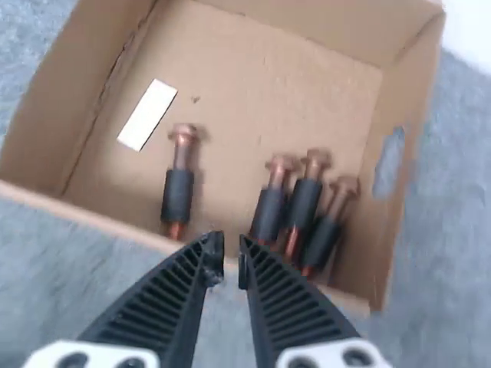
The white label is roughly 19 mm across.
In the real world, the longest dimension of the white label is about 51 mm.
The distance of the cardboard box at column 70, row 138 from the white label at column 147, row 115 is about 52 mm.
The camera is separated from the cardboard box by 213 mm.
